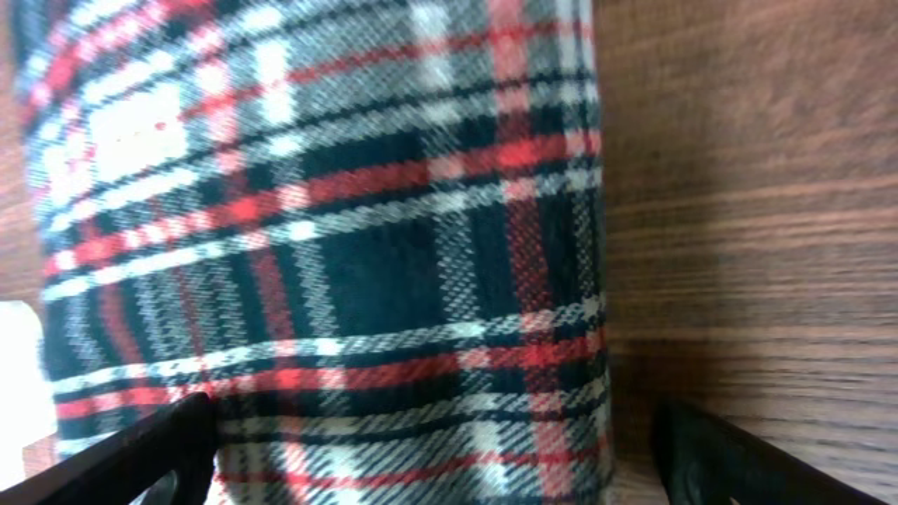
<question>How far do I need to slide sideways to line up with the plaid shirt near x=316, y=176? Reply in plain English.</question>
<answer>Estimate: 2.2 cm left.</answer>
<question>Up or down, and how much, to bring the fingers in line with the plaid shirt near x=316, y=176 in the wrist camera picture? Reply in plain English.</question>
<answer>5.0 cm up in the wrist view.</answer>
